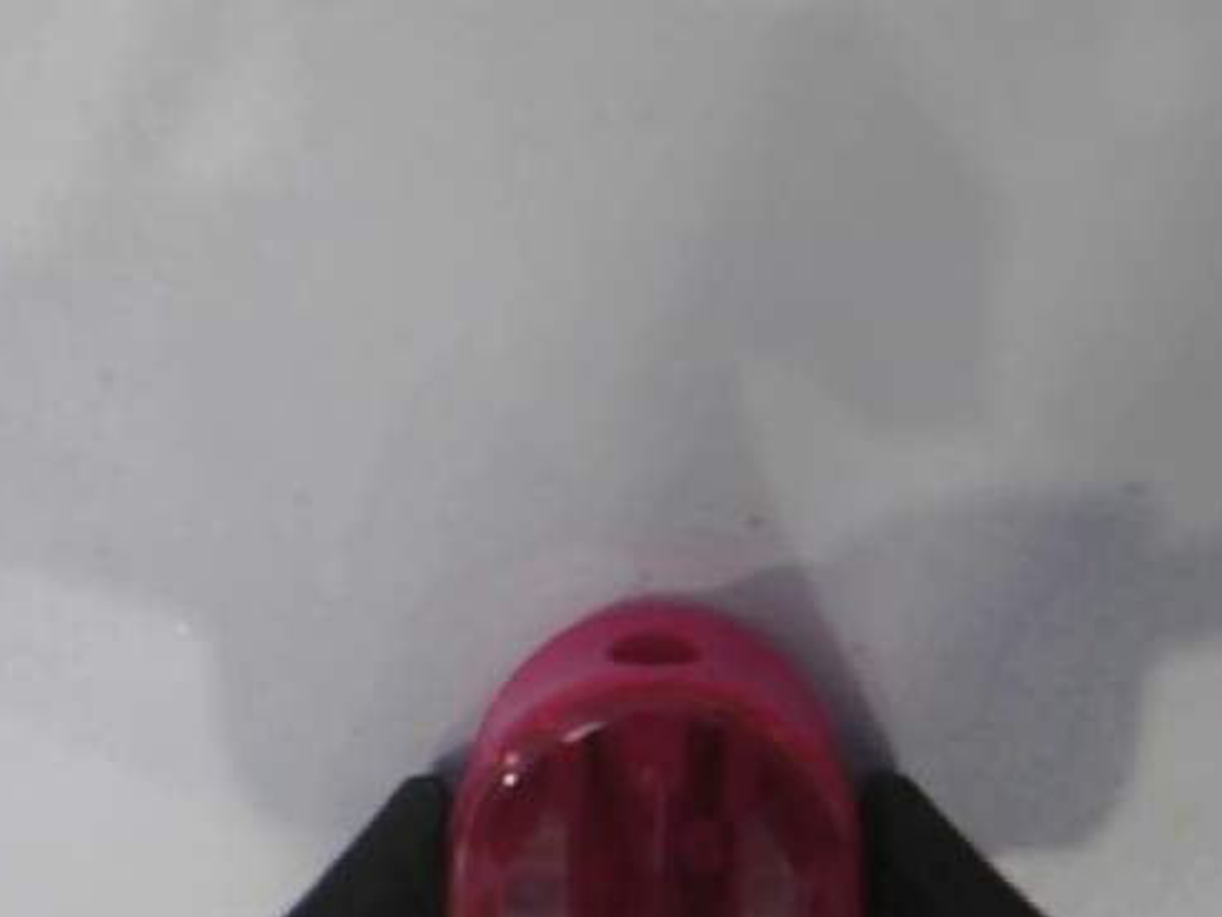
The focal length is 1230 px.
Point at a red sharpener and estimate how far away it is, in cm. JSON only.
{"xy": [654, 865], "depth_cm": 10.4}
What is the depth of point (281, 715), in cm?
11.8
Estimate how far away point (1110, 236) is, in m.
0.100
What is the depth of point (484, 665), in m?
0.115
